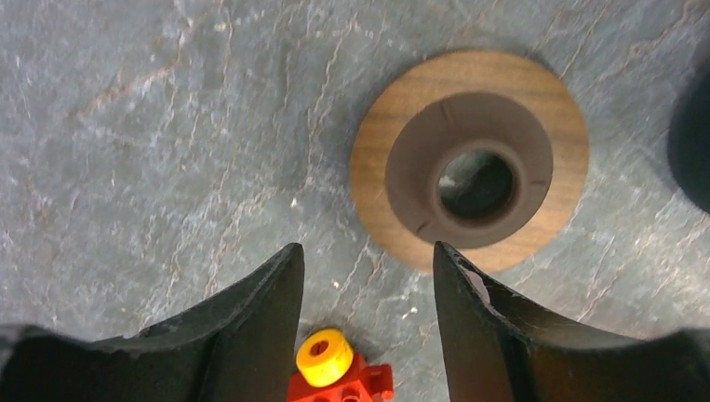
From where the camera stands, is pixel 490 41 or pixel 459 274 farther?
pixel 490 41

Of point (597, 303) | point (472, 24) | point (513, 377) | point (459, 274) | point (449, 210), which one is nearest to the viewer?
point (513, 377)

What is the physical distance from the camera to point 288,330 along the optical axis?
0.118 metres

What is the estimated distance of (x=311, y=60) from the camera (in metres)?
0.162

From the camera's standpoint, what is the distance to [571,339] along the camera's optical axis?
6.2cm

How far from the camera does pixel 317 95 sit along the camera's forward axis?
0.168m

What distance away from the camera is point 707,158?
0.515ft

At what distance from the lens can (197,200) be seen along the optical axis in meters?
0.188

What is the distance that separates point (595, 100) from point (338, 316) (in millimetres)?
159

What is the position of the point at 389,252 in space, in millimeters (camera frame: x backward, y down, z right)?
(-183, 23, 16)

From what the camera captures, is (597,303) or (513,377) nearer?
(513,377)

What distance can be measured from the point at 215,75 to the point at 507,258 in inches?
5.88

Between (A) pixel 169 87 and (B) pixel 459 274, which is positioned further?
(A) pixel 169 87

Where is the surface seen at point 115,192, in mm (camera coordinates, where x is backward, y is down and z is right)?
(-188, -4, -109)

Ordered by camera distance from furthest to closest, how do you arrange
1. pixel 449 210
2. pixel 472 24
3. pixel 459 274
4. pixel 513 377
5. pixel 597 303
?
pixel 597 303 > pixel 449 210 > pixel 472 24 > pixel 459 274 > pixel 513 377

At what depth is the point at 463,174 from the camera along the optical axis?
17.8 centimetres

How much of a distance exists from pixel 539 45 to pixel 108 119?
0.181 m

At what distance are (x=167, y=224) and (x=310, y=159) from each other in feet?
0.252

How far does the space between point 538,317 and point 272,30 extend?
5.46 inches

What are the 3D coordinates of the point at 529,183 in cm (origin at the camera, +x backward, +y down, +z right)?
(-16.4, -0.7, 7.3)

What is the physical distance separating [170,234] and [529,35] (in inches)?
7.16

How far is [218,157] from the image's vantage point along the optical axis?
180 millimetres

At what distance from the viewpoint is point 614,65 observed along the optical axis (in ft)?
0.522
